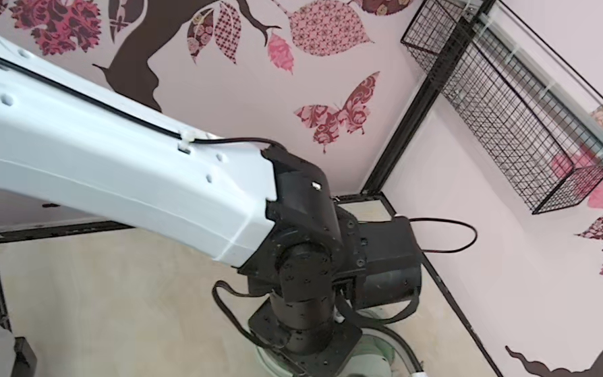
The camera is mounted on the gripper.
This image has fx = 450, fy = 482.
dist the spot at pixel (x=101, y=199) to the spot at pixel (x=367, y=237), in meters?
0.190 meters
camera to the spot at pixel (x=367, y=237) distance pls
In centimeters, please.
36.2 centimeters
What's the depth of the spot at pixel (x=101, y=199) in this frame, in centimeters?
25.8 centimeters
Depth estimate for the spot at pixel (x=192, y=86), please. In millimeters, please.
727 millimeters
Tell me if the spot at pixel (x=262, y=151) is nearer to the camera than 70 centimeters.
yes
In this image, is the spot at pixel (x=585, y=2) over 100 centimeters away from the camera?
no
